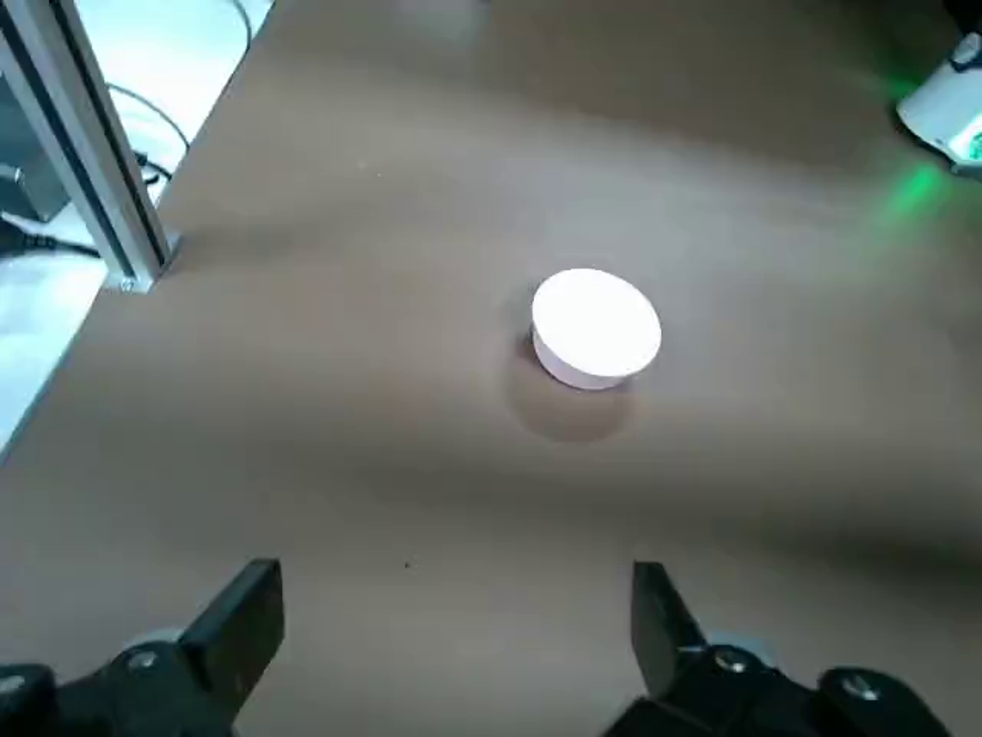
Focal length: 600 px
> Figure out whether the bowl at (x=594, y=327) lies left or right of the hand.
right
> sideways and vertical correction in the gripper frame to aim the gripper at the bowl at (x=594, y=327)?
Right by 92 millimeters, then up by 46 millimeters
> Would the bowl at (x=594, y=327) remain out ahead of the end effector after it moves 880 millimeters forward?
No
